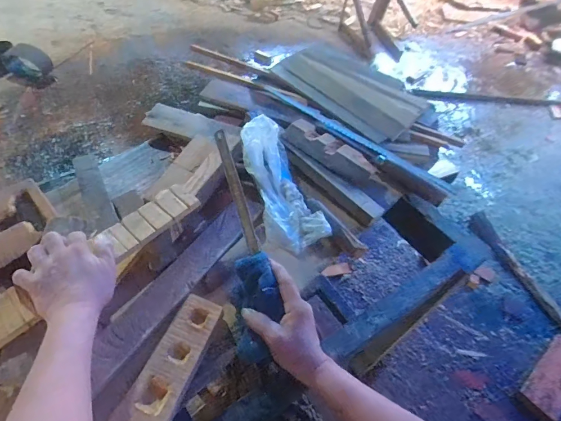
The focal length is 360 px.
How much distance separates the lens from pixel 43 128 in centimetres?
170.4

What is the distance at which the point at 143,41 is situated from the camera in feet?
7.445

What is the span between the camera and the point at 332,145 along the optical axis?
681 mm

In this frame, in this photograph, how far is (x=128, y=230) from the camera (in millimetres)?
471

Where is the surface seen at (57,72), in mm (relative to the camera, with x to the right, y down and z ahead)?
(-1296, -802, 2004)

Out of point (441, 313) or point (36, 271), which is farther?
point (441, 313)

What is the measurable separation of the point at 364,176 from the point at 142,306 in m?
0.423

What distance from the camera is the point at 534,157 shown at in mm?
2123

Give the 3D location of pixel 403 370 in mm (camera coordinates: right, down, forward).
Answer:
(386, 507, 1174)

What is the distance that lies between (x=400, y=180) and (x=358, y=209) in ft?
0.424

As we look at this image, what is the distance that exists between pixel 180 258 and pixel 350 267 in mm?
960

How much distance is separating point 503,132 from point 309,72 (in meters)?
1.612

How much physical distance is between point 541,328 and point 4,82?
108.26 inches

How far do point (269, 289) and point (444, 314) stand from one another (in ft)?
3.597

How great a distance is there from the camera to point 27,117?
175.7 centimetres

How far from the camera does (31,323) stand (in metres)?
0.386

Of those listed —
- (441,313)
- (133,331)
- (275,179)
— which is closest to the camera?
(133,331)

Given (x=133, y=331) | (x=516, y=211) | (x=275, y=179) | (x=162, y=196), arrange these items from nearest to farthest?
(x=133, y=331) → (x=162, y=196) → (x=275, y=179) → (x=516, y=211)

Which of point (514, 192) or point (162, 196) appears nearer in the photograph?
point (162, 196)

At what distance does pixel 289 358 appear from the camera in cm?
42.8

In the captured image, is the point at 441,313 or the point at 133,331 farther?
the point at 441,313

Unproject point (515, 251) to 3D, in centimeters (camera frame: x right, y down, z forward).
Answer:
(98.0, 17.4, 158.2)

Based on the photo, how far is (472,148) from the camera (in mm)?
2052
